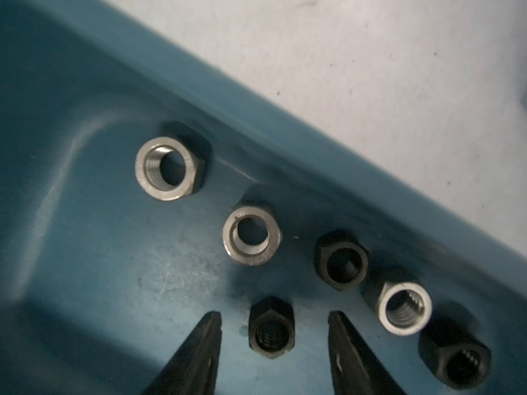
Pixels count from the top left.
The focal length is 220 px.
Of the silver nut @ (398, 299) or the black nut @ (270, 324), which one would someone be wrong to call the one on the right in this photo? The black nut.
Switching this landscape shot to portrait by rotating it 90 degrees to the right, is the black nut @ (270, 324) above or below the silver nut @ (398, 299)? Above.
